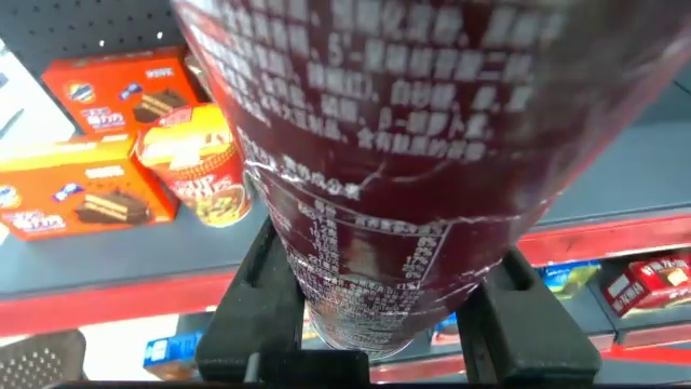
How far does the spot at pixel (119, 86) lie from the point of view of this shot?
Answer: 44.1 centimeters
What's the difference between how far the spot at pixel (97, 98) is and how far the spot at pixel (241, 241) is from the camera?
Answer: 8.9 centimeters
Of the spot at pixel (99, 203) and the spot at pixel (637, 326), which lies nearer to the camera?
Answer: The spot at pixel (99, 203)
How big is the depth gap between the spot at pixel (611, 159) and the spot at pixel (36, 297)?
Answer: 6.0 centimeters
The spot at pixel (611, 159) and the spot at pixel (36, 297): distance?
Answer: 63.2 centimeters
